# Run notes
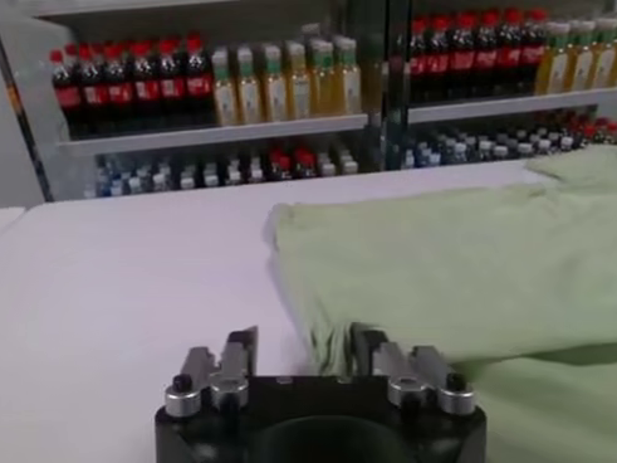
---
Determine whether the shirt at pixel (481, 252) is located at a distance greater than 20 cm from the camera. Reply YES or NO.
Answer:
YES.
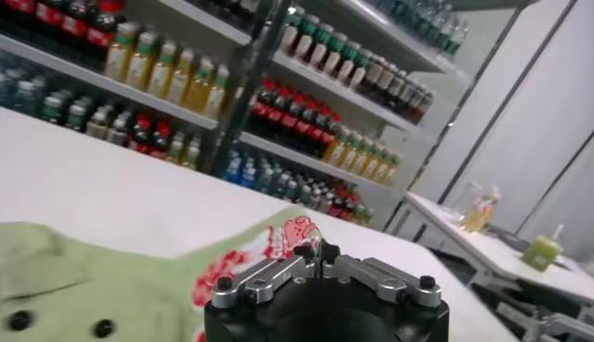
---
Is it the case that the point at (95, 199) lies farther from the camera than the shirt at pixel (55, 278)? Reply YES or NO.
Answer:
YES.
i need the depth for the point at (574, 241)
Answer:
345.1 cm.
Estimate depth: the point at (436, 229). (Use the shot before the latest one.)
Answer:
40.9 cm.
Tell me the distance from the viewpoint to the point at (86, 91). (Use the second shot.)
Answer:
128.3 cm.
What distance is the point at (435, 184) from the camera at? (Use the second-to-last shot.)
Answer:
51.4 cm.
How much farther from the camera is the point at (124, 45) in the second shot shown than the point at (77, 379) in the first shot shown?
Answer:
83.1 cm.
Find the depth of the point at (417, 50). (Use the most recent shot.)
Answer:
153.8 cm.
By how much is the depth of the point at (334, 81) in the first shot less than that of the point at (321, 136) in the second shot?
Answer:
23.5 cm.
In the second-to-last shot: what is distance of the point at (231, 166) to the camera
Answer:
132.1 cm.
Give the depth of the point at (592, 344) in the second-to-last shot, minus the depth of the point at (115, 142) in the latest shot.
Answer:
-90.2 cm.
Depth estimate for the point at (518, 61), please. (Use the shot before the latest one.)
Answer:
125.6 cm.
